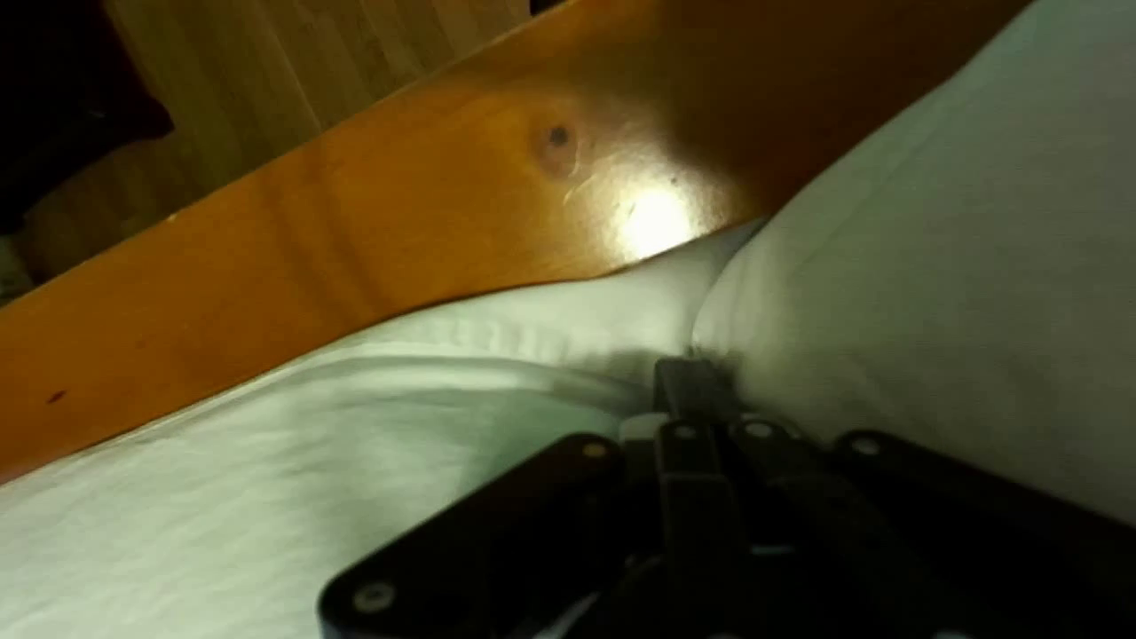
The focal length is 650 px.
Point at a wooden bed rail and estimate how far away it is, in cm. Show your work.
Pixel: (425, 213)
Edges: (451, 67), (531, 284)
Span in the image = sqrt((531 - 451)^2 + (284 - 67)^2) = 231 px
True span ≈ 5.9 cm
Distance from the camera = focal length * true span / span in the image = 650 * 5.9 / 231 = 16.6 cm
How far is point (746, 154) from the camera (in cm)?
15.7
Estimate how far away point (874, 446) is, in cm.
11.9
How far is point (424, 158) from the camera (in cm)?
17.3
